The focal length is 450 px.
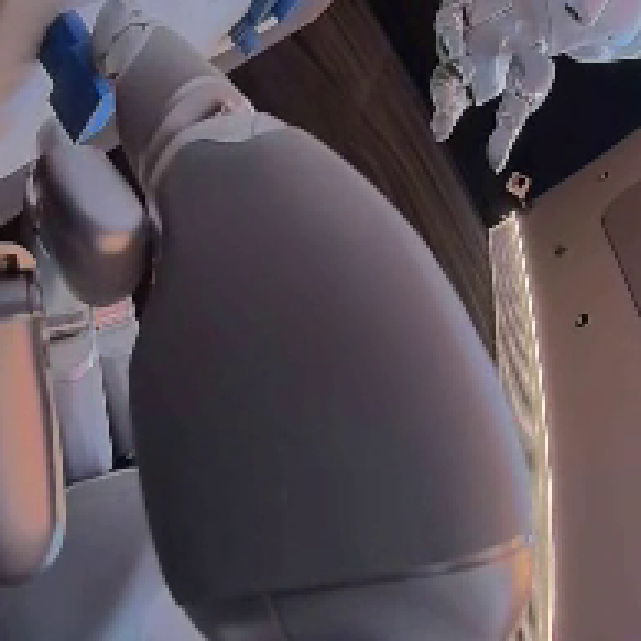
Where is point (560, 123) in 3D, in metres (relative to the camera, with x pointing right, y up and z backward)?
(1.625, 0.921, -2.689)

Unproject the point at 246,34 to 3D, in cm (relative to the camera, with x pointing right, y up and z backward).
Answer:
(-4.4, 15.3, -27.1)

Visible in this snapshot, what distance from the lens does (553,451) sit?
1.86 meters

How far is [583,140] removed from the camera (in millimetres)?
2700

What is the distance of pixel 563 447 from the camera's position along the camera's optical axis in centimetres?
183.9

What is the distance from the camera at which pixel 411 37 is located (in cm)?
250.5

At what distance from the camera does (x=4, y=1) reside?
67 mm

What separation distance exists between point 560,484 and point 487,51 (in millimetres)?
1769

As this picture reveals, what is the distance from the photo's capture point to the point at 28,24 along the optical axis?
0.08 metres

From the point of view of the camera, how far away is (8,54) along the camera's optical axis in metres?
0.08

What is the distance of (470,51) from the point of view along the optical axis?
37.2cm

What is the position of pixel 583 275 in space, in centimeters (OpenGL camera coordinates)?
(144.2, 12.8, -230.5)

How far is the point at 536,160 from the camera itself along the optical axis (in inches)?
111.55
